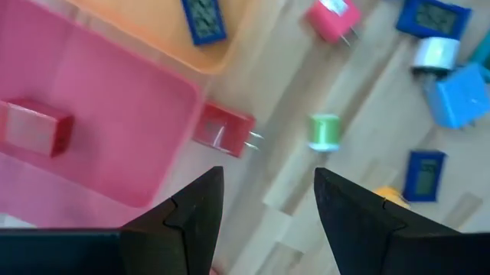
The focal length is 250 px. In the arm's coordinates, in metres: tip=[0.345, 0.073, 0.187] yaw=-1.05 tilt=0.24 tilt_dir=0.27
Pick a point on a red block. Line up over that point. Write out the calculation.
Red block: at (223, 131)
Going straight down, the gripper lands at: (248, 140)
Offset right in the picture ≈ -0.026 m
Offset up in the picture ≈ 0.011 m
Picture right, in the arm's axes = (cos(yaw), sin(yaw)) = (cos(-1.05), sin(-1.05)) = (0.498, -0.867)
Picture up, in the arm's axes = (-sin(yaw), cos(yaw)) = (0.867, 0.498)
Move = offset right · picture right + offset up · picture up = -0.026 · (0.498, -0.867) + 0.011 · (0.867, 0.498) = (-0.003, 0.028) m
Goal = tip + move = (0.345, 0.073) + (-0.003, 0.028) = (0.342, 0.101) m
Length of the move = √((-0.003)² + 0.028²) = 0.028 m
Lined up to begin with (within 0.02 m)? 0.028 ≥ 0.02, so no
